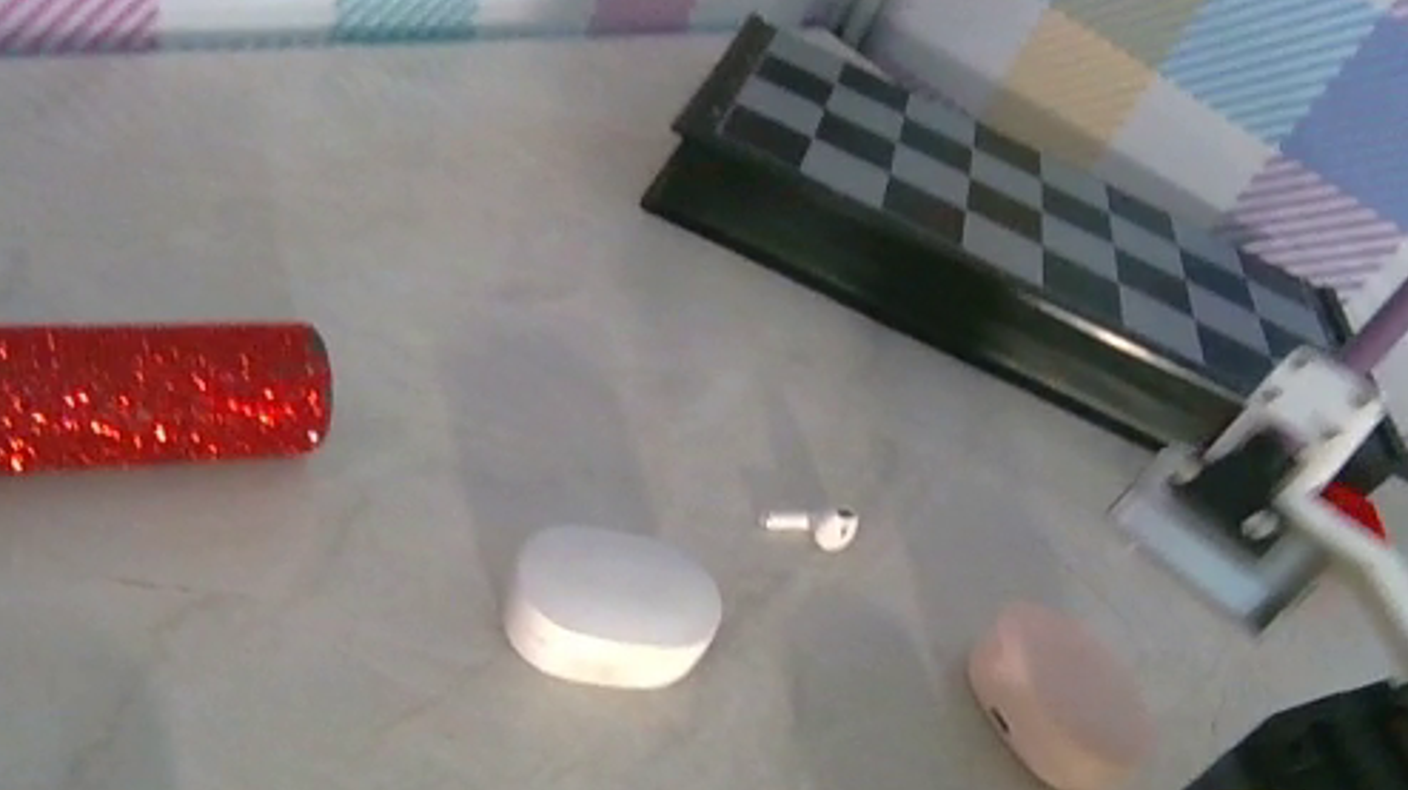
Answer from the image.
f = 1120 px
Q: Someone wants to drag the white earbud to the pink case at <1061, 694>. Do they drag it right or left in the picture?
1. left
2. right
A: 2. right
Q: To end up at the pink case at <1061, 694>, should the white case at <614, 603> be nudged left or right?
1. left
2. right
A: 2. right
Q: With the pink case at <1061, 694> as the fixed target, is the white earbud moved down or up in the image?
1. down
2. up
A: 1. down
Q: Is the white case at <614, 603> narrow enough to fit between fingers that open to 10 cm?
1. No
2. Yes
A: 2. Yes
